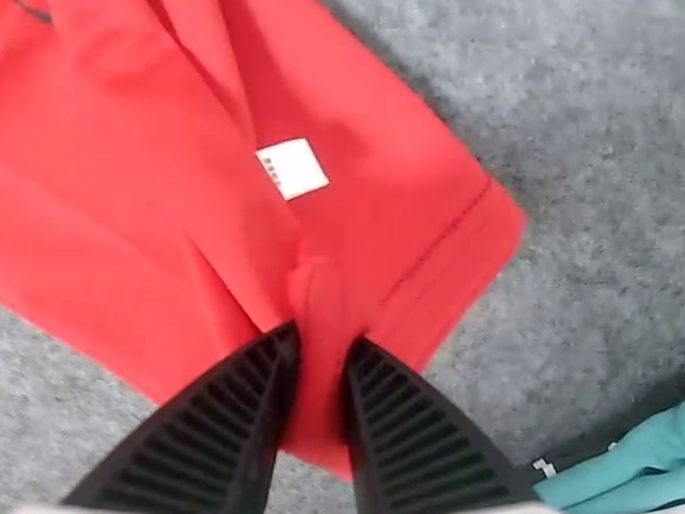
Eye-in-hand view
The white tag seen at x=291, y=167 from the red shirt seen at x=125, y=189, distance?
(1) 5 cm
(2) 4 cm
(1)
